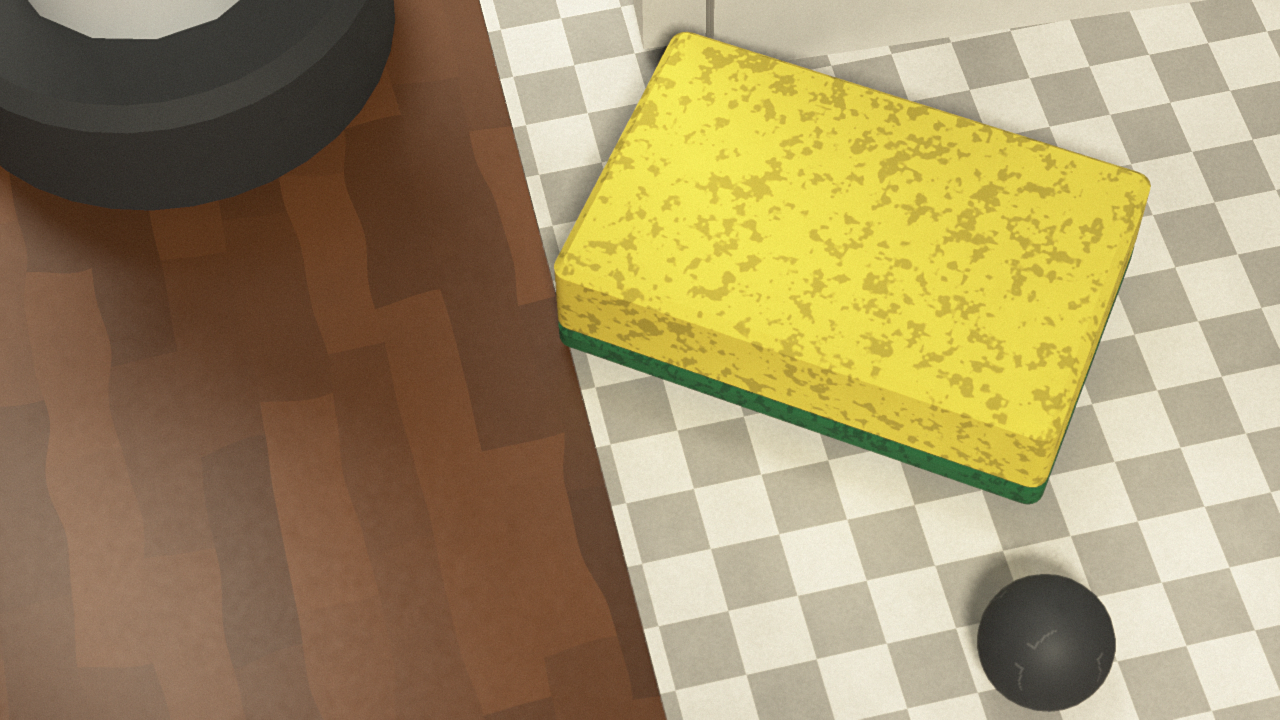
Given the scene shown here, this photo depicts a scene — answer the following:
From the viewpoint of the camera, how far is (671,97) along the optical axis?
1.652ft

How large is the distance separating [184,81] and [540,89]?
8.1 centimetres

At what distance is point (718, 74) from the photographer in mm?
507

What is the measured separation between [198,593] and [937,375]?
0.149m

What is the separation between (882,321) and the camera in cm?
47.4

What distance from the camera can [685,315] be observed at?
0.477 metres

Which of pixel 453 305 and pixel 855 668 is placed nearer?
pixel 855 668

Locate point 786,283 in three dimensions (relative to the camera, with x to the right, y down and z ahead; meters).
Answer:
(0.029, -0.015, 0.479)

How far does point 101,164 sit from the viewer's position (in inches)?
20.05

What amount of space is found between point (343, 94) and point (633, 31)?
6.8 cm

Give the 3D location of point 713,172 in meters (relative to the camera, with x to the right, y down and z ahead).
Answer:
(0.015, -0.038, 0.493)

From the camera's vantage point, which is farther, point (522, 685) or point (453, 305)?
point (453, 305)

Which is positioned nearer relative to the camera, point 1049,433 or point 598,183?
point 1049,433

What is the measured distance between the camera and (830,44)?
1.777ft

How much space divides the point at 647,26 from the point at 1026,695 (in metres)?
0.175

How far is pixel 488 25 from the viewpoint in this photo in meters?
0.550

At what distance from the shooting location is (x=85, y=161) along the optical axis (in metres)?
0.509

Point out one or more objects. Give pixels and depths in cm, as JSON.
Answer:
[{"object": "sponge", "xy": [851, 263], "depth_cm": 48.1}]
